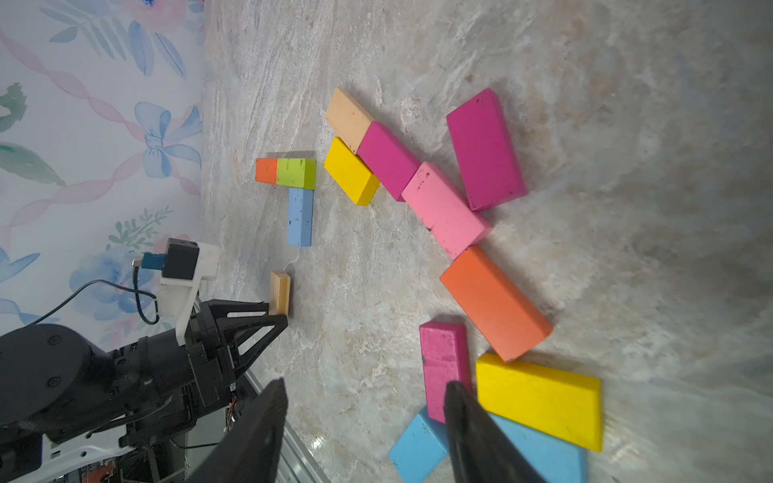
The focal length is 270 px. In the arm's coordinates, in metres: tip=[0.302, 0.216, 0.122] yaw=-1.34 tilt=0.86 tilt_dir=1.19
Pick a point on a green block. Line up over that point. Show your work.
Green block: pixel (295, 174)
Where the gripper would land: (480, 330)
Offset right in the picture ~ -0.205 m
Offset up in the picture ~ 0.118 m
Picture right, in the arm's axes = (cos(yaw), sin(yaw)) = (cos(-1.34), sin(-1.34)) = (0.229, -0.973)
Picture up, in the arm's axes = (-sin(yaw), cos(yaw)) = (0.973, 0.229)
Move = offset right * picture right + offset up * picture up = -0.205 * (0.229, -0.973) + 0.118 * (0.973, 0.229) = (0.068, 0.226) m
New position = tip + move = (0.302, 0.216) + (0.068, 0.226) = (0.370, 0.442) m
Distance to move = sqrt(0.068**2 + 0.226**2) = 0.236 m
Lined up already (within 0.02 m)? 0.236 >= 0.02, so no
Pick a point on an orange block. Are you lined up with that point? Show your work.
Orange block: pixel (266, 170)
Where the gripper would land: (480, 330)
Offset right in the picture ~ -0.274 m
Offset up in the picture ~ 0.132 m
Picture right, in the arm's axes = (cos(yaw), sin(yaw)) = (cos(-1.34), sin(-1.34)) = (0.229, -0.973)
Picture up, in the arm's axes = (-sin(yaw), cos(yaw)) = (0.973, 0.229)
Move = offset right * picture right + offset up * picture up = -0.274 * (0.229, -0.973) + 0.132 * (0.973, 0.229) = (0.066, 0.297) m
New position = tip + move = (0.302, 0.216) + (0.066, 0.297) = (0.368, 0.513) m
Distance to move = sqrt(0.066**2 + 0.297**2) = 0.304 m
Lined up (within 0.02 m)? 0.304 >= 0.02, so no
